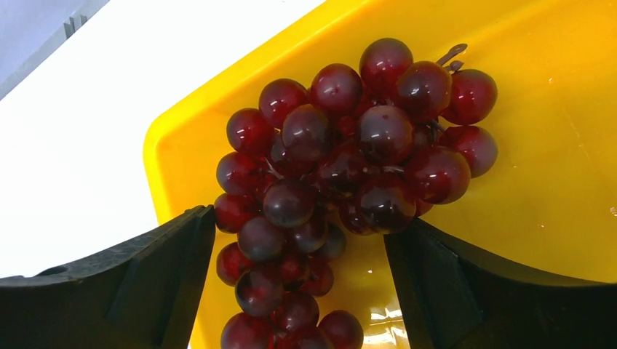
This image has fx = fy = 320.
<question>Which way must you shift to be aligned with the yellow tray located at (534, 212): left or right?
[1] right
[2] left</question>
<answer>1</answer>
